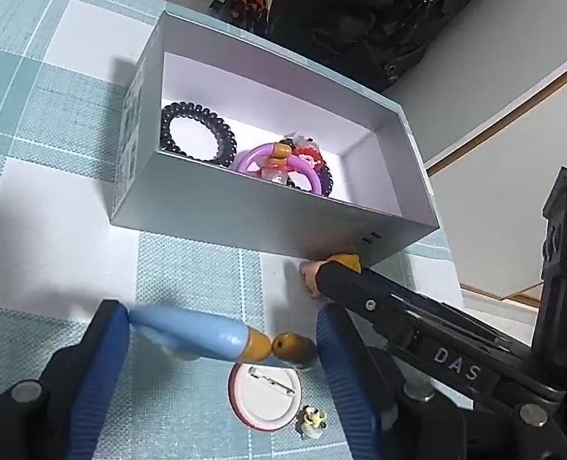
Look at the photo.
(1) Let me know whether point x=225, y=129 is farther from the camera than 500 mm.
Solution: no
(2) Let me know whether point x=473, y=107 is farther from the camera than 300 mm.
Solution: yes
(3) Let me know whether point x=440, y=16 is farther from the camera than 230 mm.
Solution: yes
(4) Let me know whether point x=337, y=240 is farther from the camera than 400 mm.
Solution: no
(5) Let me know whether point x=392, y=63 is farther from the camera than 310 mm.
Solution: yes
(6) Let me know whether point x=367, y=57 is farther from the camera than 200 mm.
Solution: yes
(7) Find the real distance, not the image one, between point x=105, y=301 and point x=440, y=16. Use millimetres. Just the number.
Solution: 528
